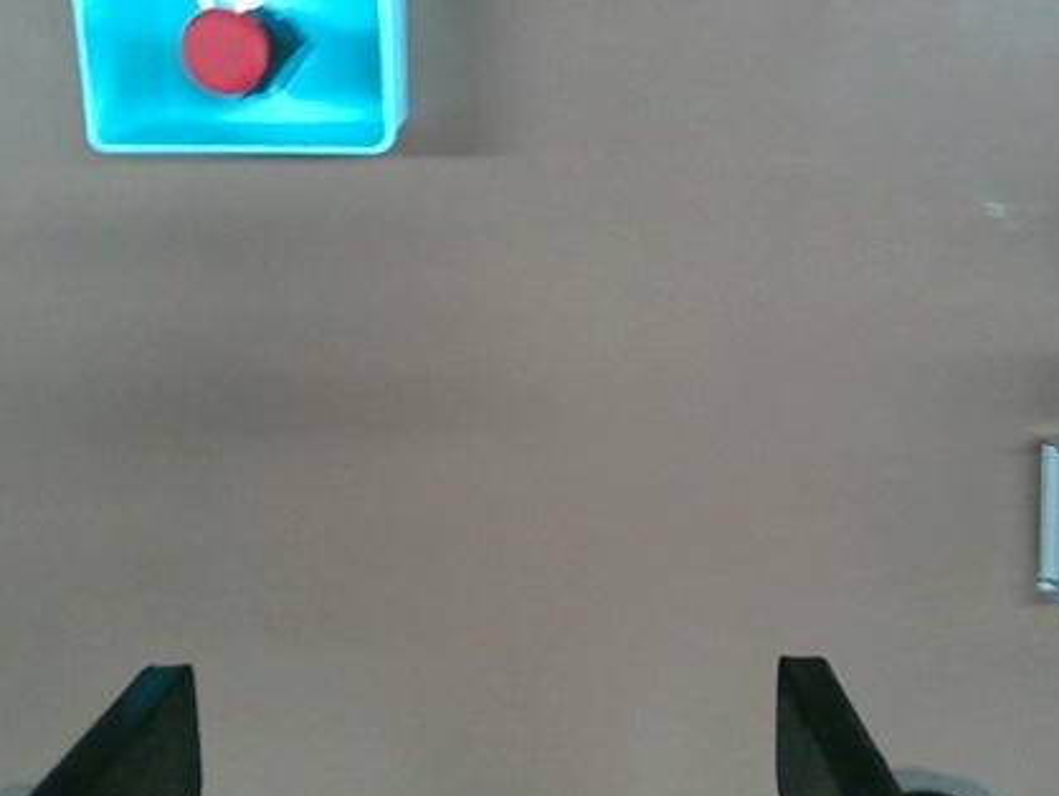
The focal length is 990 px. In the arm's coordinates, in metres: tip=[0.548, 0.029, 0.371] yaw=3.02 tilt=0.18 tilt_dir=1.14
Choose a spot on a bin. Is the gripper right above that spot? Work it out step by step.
Bin: pixel (244, 140)
Spot straight below the gripper: (573, 245)
Error right in the picture ≈ -0.157 m
Error up in the picture ≈ 0.063 m
Picture right, in the arm's axes = (cos(yaw), sin(yaw)) = (cos(3.02), sin(3.02)) = (-0.993, 0.121)
Picture up, in the arm's axes = (-sin(yaw), cos(yaw)) = (-0.121, -0.993)
Move = error right × picture right + error up × picture up = -0.157 × (-0.993, 0.121) + 0.063 × (-0.121, -0.993) = (0.148, -0.082) m
Target = tip + move = (0.548, 0.029) + (0.148, -0.082) = (0.696, -0.053) m
Distance to move = √(0.148² + (-0.082)²) = 0.169 m
Lined up (within 0.02 m)? 0.169 ≥ 0.02, so no
